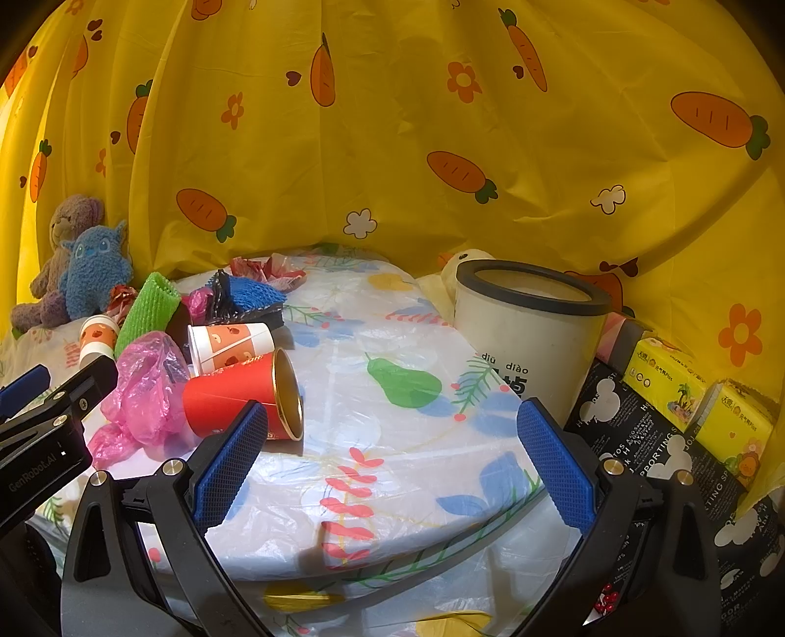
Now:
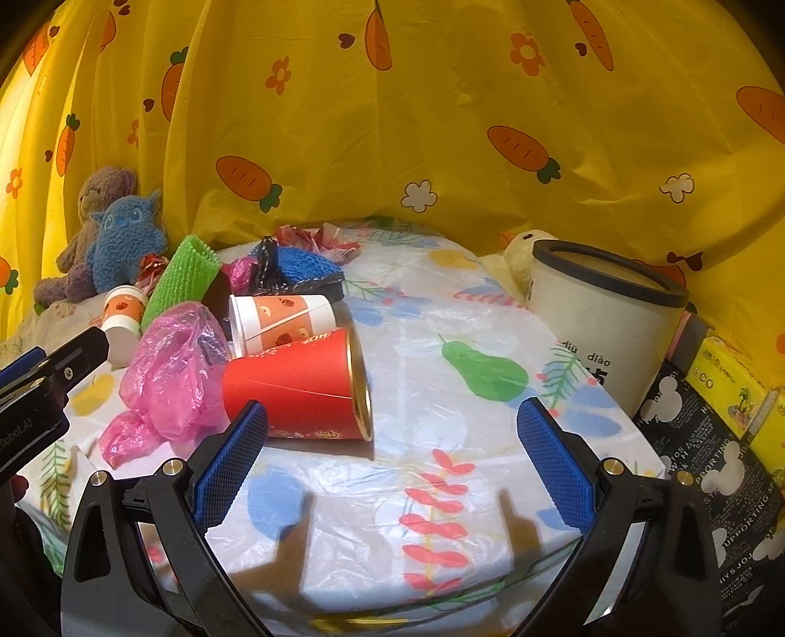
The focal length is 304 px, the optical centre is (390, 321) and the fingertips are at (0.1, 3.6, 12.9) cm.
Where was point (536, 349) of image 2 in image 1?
[453, 362]
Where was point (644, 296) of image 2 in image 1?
[559, 308]
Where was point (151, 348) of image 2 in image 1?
[126, 370]
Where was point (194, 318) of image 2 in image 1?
[160, 345]
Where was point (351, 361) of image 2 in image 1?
[275, 378]
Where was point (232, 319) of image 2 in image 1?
[190, 345]
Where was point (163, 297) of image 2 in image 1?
[133, 326]
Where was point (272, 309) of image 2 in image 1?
[221, 336]
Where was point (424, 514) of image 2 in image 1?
[340, 498]
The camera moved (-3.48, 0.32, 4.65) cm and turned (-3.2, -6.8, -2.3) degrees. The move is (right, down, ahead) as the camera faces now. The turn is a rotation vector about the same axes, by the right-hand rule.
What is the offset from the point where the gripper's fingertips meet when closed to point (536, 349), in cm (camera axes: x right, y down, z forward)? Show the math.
In image 1: (453, 362)
Lens distortion: too large to triangulate
Estimated depth ≈ 26.5 cm
Right of the camera ≈ 13.9 cm
Down from the camera ≈ 2.6 cm
Offset = (right, down, depth) − fingertips = (13.9, 2.6, 26.5) − (0.1, 3.6, 12.9) = (13.8, -1.0, 13.6) cm
Between the fingers? no
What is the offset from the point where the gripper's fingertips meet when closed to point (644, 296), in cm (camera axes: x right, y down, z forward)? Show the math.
In image 1: (559, 308)
Lens distortion: too large to triangulate
Estimated depth ≈ 20.5 cm
Right of the camera ≈ 23.4 cm
Down from the camera ≈ -2.3 cm
Offset = (right, down, depth) − fingertips = (23.4, -2.3, 20.5) − (0.1, 3.6, 12.9) = (23.3, -5.9, 7.6) cm
Between the fingers? no
